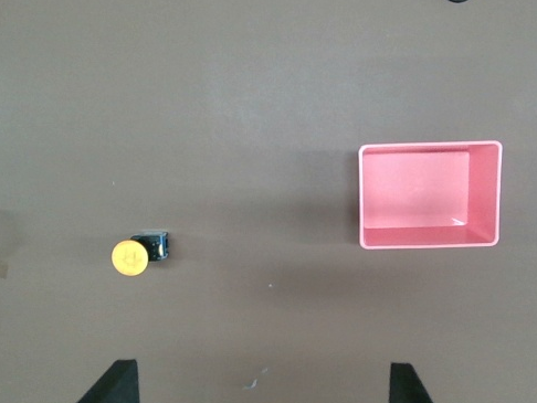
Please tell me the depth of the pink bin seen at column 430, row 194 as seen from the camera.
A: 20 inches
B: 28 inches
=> A
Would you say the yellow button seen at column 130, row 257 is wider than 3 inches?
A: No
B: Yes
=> A
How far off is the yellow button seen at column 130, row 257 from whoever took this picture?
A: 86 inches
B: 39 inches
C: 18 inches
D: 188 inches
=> C
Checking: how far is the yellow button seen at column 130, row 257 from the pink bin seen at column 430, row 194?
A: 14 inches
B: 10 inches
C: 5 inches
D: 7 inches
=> A
